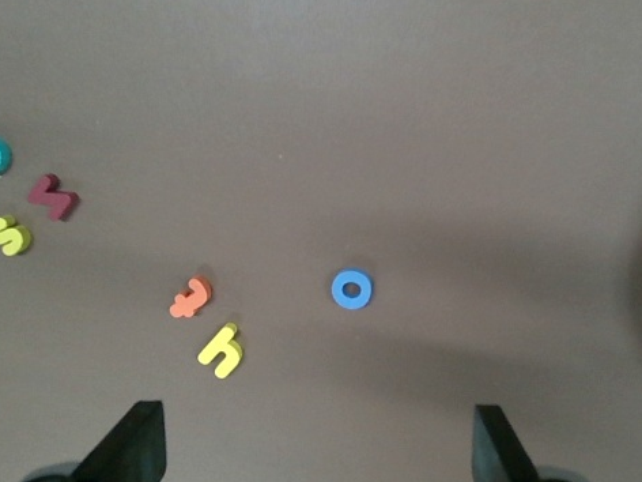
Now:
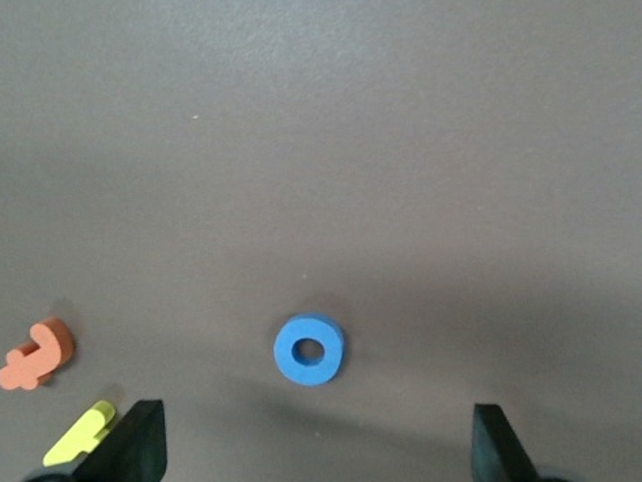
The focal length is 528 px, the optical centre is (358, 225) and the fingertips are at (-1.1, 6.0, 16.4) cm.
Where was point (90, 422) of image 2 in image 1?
[224, 334]
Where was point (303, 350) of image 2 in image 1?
[349, 289]
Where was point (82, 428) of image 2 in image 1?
[220, 338]
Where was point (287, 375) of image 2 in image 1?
[339, 303]
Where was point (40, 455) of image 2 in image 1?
[194, 356]
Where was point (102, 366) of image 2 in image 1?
[228, 303]
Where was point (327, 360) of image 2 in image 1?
[362, 294]
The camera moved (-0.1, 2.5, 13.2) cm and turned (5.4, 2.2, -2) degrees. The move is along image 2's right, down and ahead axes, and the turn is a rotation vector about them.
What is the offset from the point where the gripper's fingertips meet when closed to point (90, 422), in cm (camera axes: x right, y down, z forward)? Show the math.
In image 1: (224, 334)
Lens distortion: small
Without the rotation = (224, 334) rotated by (-5.4, -2.2, 2) degrees = (194, 383)
Disparity in x = 194 - 90 = 104 px
Pixels from centre = 194 - 358 = -164 px
Depth = (focal length * move right - pixels from centre * move ahead) / disparity = (528 * (-0.1) - (-164) * 13.2) / 104 = (-52.8 - (-2164.8)) / 104 = 2112 / 104 = 20.3 cm
Right of the camera: about -10.4 cm
Down from the camera: about 7.7 cm
From the fingertips = (right, down, depth) - fingertips = (-10.4, 7.7, 20.3) - (-1.1, 6.0, 16.4) = (-9.3, 1.7, 3.9) cm
Would the fingertips close on that exact spot? no
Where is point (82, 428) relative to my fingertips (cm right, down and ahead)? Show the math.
In image 1: (220, 338)
Lens distortion: small
Without the rotation = (220, 338) rotated by (-5.4, -2.2, 2) degrees = (189, 387)
Disparity in x = 189 - 82 = 107 px
Pixels from centre = 189 - 358 = -169 px
Depth = (focal length * move right - pixels from centre * move ahead) / disparity = (528 * (-0.1) - (-169) * 13.2) / 107 = (-52.8 - (-2230.8)) / 107 = 2178 / 107 = 20.4 cm
Right of the camera = (x - centre x) * depth / focal length = (82 - 358) * 20.4 / 528 = -10.7 cm
Down from the camera = (y - centre y) * depth / focal length = (428 - 225) * 20.4 / 528 = 7.8 cm
From the fingertips = (right, down, depth) - fingertips = (-10.7, 7.8, 20.4) - (-1.1, 6.0, 16.4) = (-9.6, 1.8, 4.0) cm
Would the fingertips close on that exact spot? no
